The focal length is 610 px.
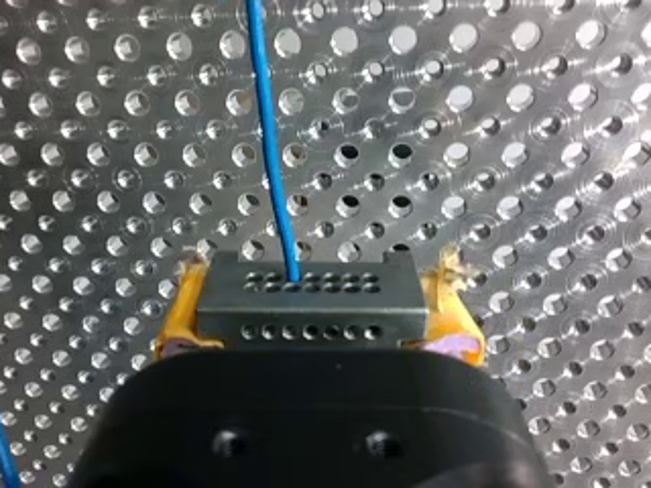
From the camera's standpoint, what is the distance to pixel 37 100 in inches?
9.59

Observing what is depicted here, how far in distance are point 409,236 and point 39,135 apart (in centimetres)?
15.5

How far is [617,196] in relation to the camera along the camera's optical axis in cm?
22.3

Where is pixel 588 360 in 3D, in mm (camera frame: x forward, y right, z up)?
(250, 107, -47)

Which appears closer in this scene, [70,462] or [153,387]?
[153,387]

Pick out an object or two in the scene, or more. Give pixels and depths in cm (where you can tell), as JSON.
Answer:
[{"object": "perforated table", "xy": [593, 153], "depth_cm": 21.8}, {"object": "connector", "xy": [306, 303], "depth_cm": 11.3}, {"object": "blue cable", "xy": [273, 143]}]

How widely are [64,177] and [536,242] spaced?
19.1 cm

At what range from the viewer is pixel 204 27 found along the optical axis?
8.73 inches

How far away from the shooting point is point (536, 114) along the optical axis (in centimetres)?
21.6

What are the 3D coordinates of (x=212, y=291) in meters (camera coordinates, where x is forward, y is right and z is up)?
(0.117, -0.022, -0.009)

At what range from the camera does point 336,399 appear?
0.259ft

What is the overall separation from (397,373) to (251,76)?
0.167 m

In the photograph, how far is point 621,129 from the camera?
0.701 ft

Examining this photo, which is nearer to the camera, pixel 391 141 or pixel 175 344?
pixel 175 344

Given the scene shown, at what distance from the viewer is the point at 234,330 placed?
114 mm

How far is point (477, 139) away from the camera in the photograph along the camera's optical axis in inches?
8.74

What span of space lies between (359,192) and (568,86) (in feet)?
0.265

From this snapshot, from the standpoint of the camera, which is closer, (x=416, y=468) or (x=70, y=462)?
(x=416, y=468)
